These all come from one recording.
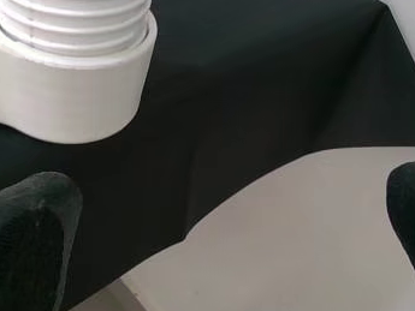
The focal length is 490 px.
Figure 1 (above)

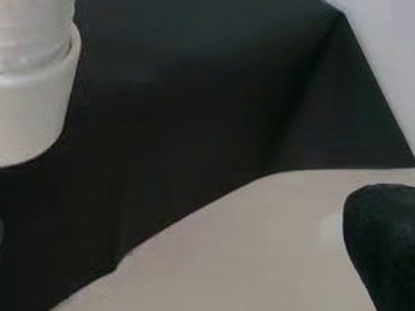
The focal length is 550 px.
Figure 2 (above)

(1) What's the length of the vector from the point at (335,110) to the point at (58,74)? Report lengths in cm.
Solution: ~22.8 cm
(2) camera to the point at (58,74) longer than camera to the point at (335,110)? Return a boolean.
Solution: false
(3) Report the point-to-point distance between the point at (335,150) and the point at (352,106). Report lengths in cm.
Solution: ~3.3 cm
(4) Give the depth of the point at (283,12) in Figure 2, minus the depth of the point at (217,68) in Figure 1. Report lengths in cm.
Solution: 7.8 cm
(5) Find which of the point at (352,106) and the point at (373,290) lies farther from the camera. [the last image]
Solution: the point at (352,106)
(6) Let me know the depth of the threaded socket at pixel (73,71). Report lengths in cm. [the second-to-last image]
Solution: ~18.2 cm
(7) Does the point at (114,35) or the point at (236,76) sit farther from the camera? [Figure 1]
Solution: the point at (236,76)
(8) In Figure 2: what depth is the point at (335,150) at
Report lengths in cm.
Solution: ~38.0 cm
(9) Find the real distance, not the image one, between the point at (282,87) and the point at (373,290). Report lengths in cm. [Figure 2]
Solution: ~26.8 cm
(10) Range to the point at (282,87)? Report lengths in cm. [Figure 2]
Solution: ~35.4 cm
